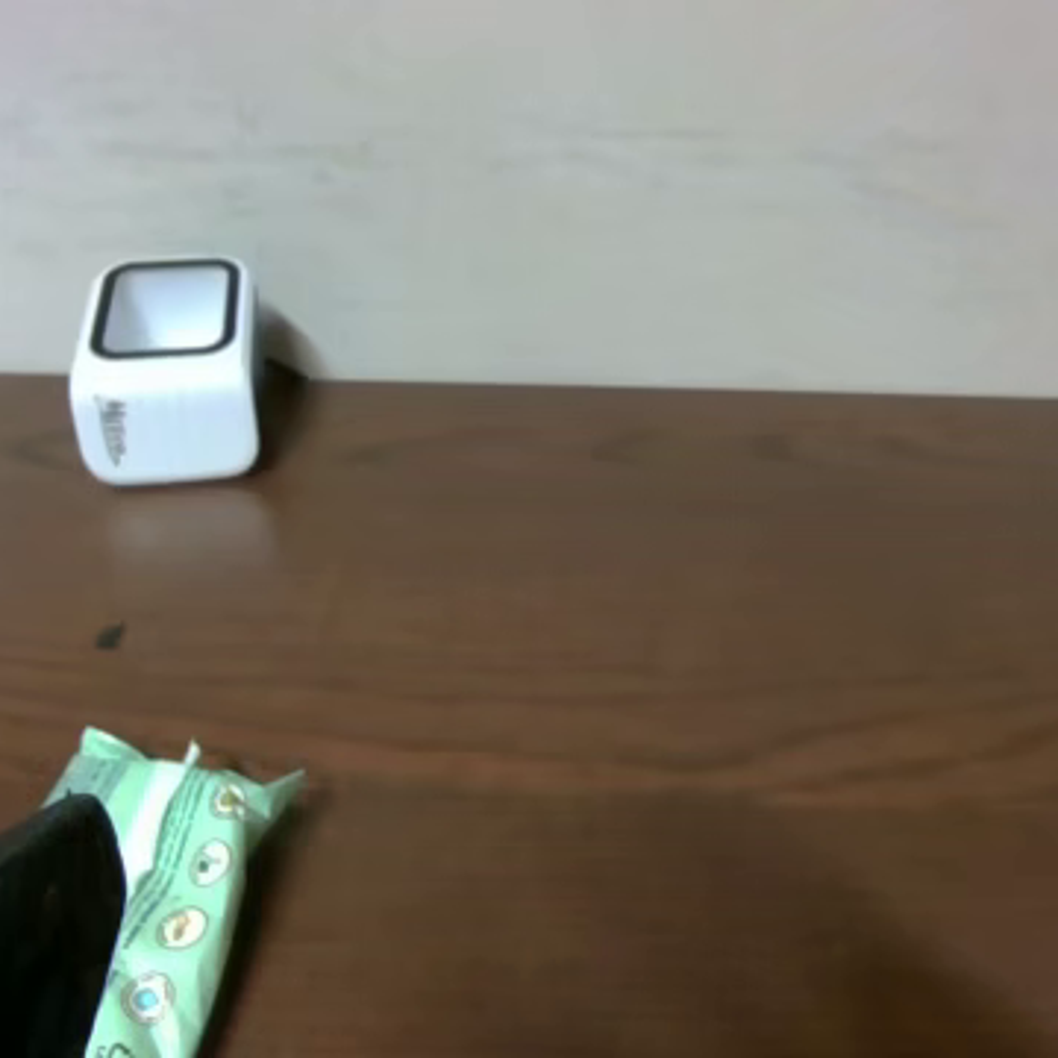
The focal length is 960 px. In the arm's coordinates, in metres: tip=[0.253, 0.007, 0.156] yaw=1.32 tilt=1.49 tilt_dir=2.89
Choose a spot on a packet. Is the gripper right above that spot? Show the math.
Packet: pixel (189, 812)
Where the gripper would land: below the picture
Offset right in the picture ≈ -0.110 m
Offset up in the picture ≈ 0.125 m
Picture right, in the arm's axes = (cos(yaw), sin(yaw)) = (cos(1.32), sin(1.32)) = (0.248, 0.969)
Picture up, in the arm's axes = (-sin(yaw), cos(yaw)) = (-0.969, 0.248)
Move = offset right × picture right + offset up × picture up = -0.110 × (0.248, 0.969) + 0.125 × (-0.969, 0.248) = (-0.148, -0.076) m
New position = tip + move = (0.253, 0.007) + (-0.148, -0.076) = (0.105, -0.069) m
Distance to move = √((-0.148)² + (-0.076)²) = 0.166 m
Lined up (within 0.02 m)? 0.166 ≥ 0.02, so no
